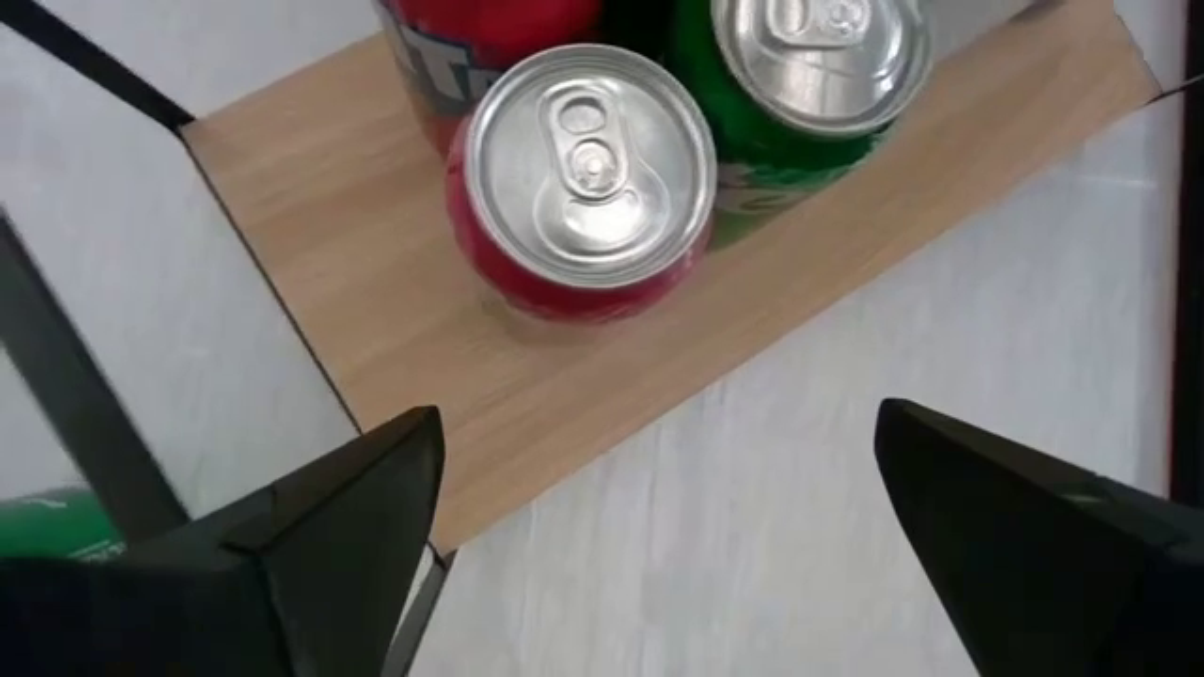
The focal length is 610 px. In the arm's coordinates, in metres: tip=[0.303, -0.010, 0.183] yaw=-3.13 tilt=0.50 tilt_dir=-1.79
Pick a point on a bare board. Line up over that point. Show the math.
Bare board: at (621, 405)
Spot straight below the gripper: (584, 429)
Offset right in the image ≈ 0.016 m
Offset up in the image ≈ 0.010 m
Image right, in the arm's axes = (cos(yaw), sin(yaw)) = (cos(-3.13), sin(-3.13)) = (-1.000, -0.012)
Image up, in the arm's axes = (-sin(yaw), cos(yaw)) = (0.012, -1.000)
Move = offset right × image right + offset up × image up = 0.016 × (-1.000, -0.012) + 0.010 × (0.012, -1.000) = (-0.016, -0.010) m
Goal = tip + move = (0.303, -0.010) + (-0.016, -0.010) = (0.287, -0.020) m
Length of the move = √((-0.016)² + (-0.010)²) = 0.019 m
Lined up before the move (within 0.02 m)? 0.019 < 0.02, so yes
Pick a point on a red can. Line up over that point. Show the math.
Red can: at (587, 170)
Spot straight below the gripper: (584, 429)
Offset right in the image ≈ -0.011 m
Offset up in the image ≈ 0.059 m
Image right, in the arm's axes = (cos(yaw), sin(yaw)) = (cos(-3.13), sin(-3.13)) = (-1.000, -0.012)
Image up, in the arm's axes = (-sin(yaw), cos(yaw)) = (0.012, -1.000)
Move = offset right × image right + offset up × image up = -0.011 × (-1.000, -0.012) + 0.059 × (0.012, -1.000) = (0.012, -0.059) m
Goal = tip + move = (0.303, -0.010) + (0.012, -0.059) = (0.315, -0.069) m
Length of the move = √(0.012² + (-0.059)²) = 0.060 m
Lined up before the move (within 0.02 m)? 0.060 ≥ 0.02, so no
